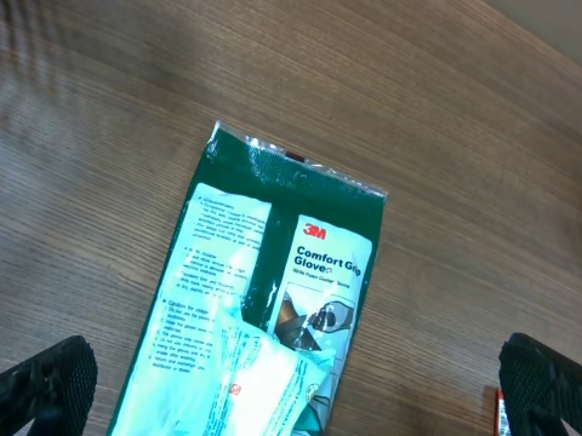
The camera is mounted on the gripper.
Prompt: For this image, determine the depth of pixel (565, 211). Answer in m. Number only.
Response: 0.354

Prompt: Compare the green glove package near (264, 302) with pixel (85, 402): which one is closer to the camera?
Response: pixel (85, 402)

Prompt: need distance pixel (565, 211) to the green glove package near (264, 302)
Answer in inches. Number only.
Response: 11.7

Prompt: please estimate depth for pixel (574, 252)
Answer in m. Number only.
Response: 0.345

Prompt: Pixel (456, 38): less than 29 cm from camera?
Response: No

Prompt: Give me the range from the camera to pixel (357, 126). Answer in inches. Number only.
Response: 12.3

